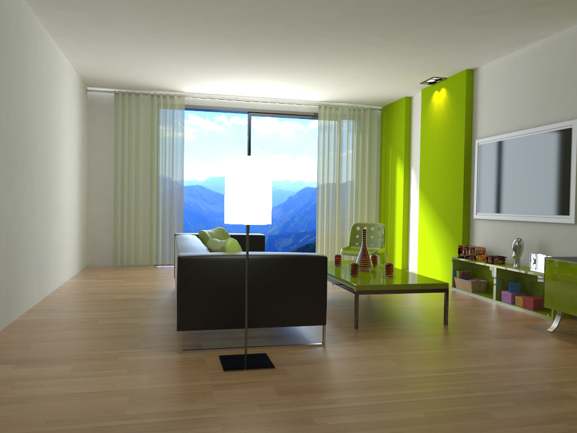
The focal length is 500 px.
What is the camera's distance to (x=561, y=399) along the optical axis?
2.54 m

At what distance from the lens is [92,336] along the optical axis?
11.7ft

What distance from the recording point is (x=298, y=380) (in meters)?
2.75

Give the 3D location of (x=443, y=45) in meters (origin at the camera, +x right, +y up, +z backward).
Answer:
(1.60, 1.76, -5.17)

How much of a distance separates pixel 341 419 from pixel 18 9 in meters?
3.93

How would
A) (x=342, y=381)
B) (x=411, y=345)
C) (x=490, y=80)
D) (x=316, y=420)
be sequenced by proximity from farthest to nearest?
(x=490, y=80)
(x=411, y=345)
(x=342, y=381)
(x=316, y=420)

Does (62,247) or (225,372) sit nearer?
(225,372)

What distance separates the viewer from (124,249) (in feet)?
24.3

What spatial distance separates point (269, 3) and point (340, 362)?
9.57 feet

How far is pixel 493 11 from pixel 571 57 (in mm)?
946

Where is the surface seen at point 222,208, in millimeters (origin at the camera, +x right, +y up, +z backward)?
(-1847, 214, -14058)

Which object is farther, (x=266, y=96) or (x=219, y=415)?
(x=266, y=96)

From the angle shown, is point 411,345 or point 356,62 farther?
point 356,62

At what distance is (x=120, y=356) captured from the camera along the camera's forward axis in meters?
3.12

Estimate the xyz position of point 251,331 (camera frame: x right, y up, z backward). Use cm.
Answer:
(-28, -87, -378)

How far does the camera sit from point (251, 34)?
16.2 feet

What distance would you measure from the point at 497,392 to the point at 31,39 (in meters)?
4.54

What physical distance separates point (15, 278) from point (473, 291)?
455 cm

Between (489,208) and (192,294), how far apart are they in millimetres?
3838

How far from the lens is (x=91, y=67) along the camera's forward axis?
6253 millimetres

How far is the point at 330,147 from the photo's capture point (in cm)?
815

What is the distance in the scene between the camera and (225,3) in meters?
4.17

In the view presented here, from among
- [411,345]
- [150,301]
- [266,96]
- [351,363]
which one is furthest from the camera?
[266,96]
